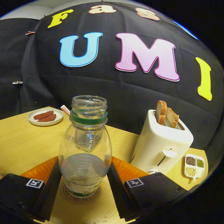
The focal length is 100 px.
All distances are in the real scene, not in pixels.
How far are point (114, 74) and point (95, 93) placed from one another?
0.163 metres

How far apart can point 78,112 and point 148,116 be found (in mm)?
240

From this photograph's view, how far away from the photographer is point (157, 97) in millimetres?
489

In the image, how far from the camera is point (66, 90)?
2.040ft

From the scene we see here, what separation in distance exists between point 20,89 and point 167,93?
119.9 cm

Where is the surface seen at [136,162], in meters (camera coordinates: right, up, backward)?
(0.070, -0.139, -0.222)

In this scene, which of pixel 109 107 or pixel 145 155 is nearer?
pixel 145 155

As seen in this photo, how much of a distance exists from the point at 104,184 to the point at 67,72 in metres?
0.697

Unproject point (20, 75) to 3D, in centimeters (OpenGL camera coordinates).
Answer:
(-86.3, 45.3, -63.4)

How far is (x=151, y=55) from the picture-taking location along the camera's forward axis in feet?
1.414

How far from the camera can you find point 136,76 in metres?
0.487

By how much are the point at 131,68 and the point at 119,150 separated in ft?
1.442

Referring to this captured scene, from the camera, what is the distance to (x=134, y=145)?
1.246 feet

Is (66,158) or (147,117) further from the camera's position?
(147,117)

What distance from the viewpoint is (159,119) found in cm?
23.4

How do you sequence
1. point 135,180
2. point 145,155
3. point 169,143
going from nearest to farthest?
1. point 135,180
2. point 169,143
3. point 145,155

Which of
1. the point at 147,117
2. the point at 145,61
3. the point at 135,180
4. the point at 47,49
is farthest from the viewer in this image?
the point at 47,49

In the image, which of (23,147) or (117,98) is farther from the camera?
(117,98)

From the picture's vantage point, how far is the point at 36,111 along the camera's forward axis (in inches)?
19.38

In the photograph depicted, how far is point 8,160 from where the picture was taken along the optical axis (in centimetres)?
14.7

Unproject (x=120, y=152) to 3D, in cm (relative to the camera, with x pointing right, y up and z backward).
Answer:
(3.8, -15.8, -32.7)

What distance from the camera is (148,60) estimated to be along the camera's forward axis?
1.453 ft

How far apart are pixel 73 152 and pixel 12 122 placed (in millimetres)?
581
